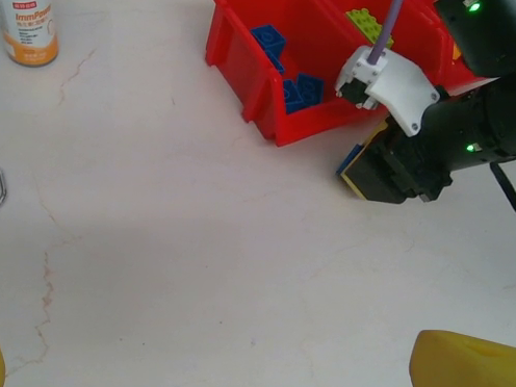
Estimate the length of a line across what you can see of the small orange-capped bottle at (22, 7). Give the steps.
True span ≈ 4.5 cm
Opposite edges: (0, 11), (50, 2)
Span in the image = sqrt((50 - 0)^2 + (11 - 2)^2) = 51 px
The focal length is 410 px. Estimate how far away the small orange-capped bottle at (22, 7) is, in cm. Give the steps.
Distance = focal length * true span / span in the image = 410 * 4.5 / 51 = 36.2 cm
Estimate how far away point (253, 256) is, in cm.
36.4
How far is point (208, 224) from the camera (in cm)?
37.3
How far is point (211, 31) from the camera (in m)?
0.448
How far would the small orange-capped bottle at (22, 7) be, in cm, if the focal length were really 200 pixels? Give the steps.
Distance = focal length * true span / span in the image = 200 * 4.5 / 51 = 17.6 cm
